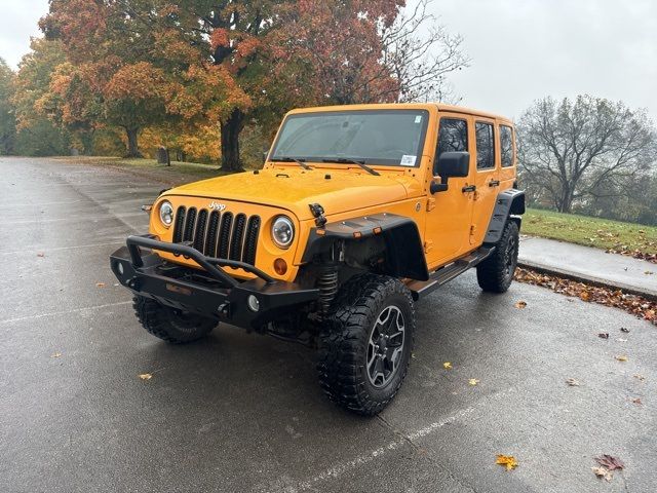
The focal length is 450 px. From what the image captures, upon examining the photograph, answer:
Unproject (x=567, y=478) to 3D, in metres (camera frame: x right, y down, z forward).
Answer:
(1.35, 1.31, 2.53)

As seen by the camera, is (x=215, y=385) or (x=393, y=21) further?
(x=393, y=21)

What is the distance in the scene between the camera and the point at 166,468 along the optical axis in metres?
2.53

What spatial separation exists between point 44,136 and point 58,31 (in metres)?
41.3

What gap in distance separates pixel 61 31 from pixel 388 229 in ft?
64.3

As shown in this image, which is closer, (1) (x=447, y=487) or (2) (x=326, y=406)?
(1) (x=447, y=487)

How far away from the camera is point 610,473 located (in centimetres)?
257

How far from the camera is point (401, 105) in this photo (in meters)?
3.85

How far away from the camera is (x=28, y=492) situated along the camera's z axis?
2.35 meters

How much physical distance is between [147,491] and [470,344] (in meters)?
2.97

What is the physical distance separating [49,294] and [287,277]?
13.3 ft

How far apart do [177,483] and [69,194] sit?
1446cm

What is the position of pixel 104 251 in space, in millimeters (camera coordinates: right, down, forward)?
(-3683, 76, 7352)

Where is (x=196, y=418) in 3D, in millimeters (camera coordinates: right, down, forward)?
(-880, 1147, 2986)

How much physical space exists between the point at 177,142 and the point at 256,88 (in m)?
20.6

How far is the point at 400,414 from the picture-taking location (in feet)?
10.2

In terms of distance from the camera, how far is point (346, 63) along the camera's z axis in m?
11.2

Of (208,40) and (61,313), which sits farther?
(208,40)

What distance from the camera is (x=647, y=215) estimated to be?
43062 mm

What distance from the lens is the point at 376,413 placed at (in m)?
3.04

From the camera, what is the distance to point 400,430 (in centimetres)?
292

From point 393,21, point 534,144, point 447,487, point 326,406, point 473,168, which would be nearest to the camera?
point 447,487

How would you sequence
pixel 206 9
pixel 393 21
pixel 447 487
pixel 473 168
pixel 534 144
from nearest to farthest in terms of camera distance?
pixel 447 487 < pixel 473 168 < pixel 393 21 < pixel 206 9 < pixel 534 144
